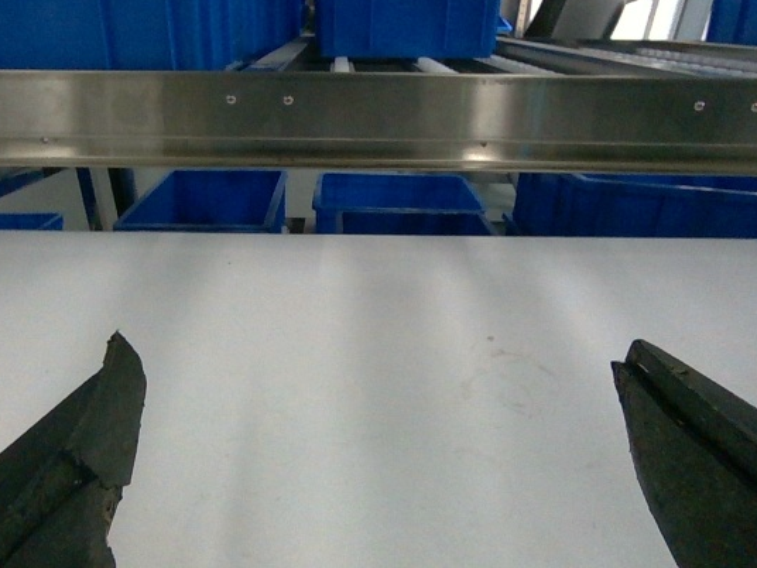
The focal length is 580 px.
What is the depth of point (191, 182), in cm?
154.9
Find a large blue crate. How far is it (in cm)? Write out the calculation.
Position in the image: (382, 6)
Edge pixels: (315, 6), (499, 6)
Apparent size = 499 - 315 = 184 px
Actual size ~ 31.0 cm
Distance = focal length * actual size / apparent size = 580 * 31.0 / 184 = 97.7 cm
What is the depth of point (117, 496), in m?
0.09
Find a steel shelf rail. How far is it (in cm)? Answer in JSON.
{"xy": [315, 105], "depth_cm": 57.4}
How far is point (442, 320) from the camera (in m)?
0.52
